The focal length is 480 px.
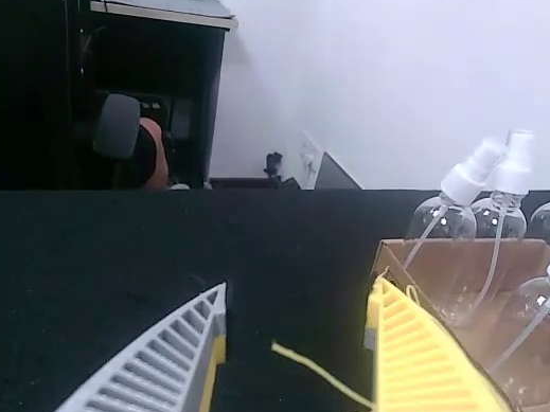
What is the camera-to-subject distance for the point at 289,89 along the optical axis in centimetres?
208.8

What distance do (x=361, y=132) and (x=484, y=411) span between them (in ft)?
4.83

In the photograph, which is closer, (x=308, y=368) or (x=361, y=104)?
(x=308, y=368)

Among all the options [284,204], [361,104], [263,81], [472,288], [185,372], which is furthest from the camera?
[263,81]

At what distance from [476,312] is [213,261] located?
0.711 feet

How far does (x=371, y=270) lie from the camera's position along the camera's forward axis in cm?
42.7

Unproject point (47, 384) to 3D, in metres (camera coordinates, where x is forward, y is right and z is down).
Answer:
(0.271, -0.128, 0.100)

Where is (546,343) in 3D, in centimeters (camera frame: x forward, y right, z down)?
(27.0, 15.4, 7.8)

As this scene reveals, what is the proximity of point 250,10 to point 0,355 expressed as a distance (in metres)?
1.90

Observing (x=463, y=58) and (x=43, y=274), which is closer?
(x=43, y=274)

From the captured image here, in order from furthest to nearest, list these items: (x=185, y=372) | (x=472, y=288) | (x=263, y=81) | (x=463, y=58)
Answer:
(x=263, y=81) > (x=463, y=58) > (x=472, y=288) > (x=185, y=372)

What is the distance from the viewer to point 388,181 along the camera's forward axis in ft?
4.42

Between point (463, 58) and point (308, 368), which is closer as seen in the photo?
point (308, 368)

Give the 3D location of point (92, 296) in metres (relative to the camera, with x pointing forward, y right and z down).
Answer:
(0.341, -0.128, 0.063)

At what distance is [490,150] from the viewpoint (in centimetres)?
28.7

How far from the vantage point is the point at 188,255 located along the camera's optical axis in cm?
40.1

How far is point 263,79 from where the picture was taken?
207.9 centimetres

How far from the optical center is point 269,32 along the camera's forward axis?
1.99m

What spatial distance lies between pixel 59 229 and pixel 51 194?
0.202ft

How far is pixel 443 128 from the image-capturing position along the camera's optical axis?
1120mm

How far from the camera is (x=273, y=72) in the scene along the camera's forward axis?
2.06 metres

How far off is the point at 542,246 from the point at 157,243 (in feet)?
1.02

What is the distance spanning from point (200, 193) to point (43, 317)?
0.706 feet
